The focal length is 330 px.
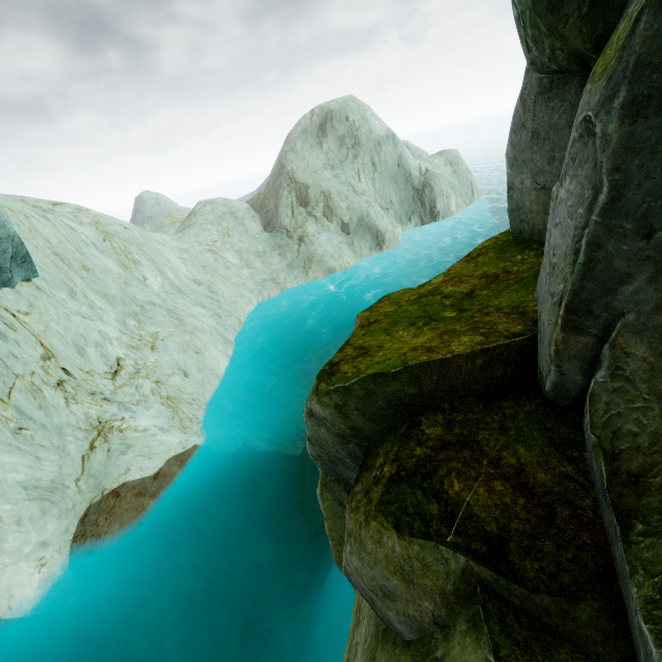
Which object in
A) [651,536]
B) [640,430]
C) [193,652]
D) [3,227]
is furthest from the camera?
[3,227]

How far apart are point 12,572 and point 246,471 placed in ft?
24.7

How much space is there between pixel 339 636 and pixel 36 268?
652 inches

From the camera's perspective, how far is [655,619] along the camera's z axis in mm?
1596

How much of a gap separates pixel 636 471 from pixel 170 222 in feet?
191

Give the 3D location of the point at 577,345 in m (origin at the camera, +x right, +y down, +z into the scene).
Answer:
(2.29, 0.14, 3.08)

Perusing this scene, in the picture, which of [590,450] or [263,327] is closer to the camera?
[590,450]

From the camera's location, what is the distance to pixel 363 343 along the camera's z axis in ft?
18.0

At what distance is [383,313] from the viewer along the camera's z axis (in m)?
6.65

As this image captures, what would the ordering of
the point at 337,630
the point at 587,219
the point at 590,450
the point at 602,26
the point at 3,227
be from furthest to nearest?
the point at 3,227 → the point at 337,630 → the point at 602,26 → the point at 590,450 → the point at 587,219

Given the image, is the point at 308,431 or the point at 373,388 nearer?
the point at 373,388

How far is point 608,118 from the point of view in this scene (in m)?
2.40

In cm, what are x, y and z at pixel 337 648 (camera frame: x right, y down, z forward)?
(16, 761, 794)

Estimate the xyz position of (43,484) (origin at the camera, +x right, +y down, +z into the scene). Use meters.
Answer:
(-9.77, 5.23, 11.27)

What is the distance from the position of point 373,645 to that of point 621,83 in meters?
6.19

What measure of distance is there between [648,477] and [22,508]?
15552 mm

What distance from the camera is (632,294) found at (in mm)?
2631

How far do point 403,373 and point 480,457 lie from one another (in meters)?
1.30

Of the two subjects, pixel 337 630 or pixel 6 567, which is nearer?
pixel 337 630

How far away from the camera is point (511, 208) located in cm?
669

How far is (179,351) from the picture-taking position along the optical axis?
16516 mm

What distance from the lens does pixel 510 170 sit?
6.43m

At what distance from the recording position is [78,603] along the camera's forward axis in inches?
388
